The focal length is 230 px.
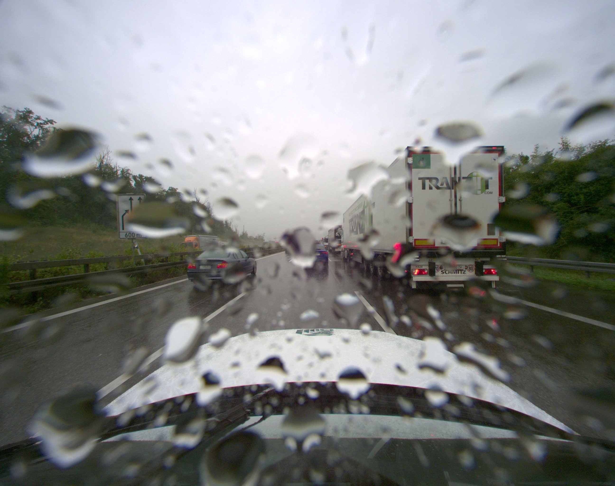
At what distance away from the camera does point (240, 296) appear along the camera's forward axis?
6.69 m

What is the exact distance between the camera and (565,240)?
10961 millimetres

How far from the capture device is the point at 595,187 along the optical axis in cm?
1088

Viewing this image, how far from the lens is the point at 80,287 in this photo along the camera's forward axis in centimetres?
797

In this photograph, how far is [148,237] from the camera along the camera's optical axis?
10677 mm

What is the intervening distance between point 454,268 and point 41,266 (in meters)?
11.0

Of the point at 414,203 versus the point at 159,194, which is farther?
the point at 159,194

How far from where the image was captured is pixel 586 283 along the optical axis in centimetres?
754

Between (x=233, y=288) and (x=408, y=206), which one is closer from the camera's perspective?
(x=408, y=206)

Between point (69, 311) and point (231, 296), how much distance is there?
14.0 feet

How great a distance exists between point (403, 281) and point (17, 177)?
6631 centimetres

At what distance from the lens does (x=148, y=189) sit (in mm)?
10504

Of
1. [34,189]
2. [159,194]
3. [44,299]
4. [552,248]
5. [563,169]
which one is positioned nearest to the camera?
[44,299]

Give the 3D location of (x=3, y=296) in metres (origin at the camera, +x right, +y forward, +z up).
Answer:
(-6.76, 5.05, -1.19)

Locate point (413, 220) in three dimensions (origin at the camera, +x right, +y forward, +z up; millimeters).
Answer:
(2671, 6064, 539)

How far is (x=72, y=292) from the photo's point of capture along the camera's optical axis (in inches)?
266

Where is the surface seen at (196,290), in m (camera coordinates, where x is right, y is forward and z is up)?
(-3.87, 7.73, -1.63)

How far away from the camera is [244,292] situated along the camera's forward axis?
726cm

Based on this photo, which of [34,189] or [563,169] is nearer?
[563,169]

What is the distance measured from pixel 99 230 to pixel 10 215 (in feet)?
198

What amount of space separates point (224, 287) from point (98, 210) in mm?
6948

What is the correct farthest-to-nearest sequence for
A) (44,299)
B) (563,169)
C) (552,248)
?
1. (552,248)
2. (563,169)
3. (44,299)

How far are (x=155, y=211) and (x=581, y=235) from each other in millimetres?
19594
